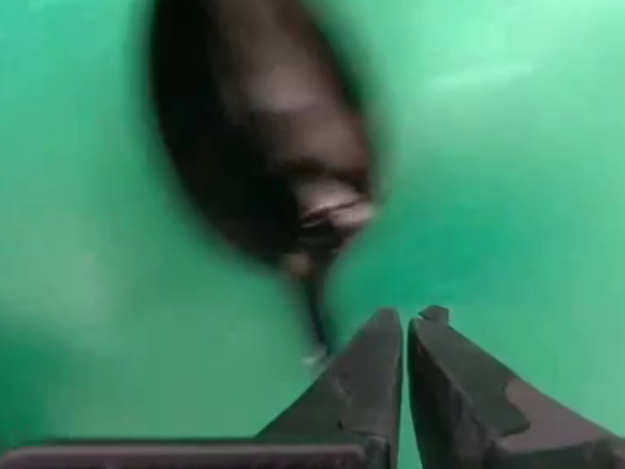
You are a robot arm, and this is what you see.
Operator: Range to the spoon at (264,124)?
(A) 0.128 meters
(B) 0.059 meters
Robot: (A)
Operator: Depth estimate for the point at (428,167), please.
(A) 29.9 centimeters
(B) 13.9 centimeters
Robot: (B)
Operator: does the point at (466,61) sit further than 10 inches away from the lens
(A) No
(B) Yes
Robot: (A)
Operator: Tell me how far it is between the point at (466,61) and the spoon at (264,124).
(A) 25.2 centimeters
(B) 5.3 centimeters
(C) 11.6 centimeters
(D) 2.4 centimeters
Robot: (B)
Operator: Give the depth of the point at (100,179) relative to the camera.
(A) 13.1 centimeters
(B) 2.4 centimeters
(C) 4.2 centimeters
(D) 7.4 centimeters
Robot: (A)
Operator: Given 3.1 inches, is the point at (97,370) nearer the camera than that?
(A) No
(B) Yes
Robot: (A)
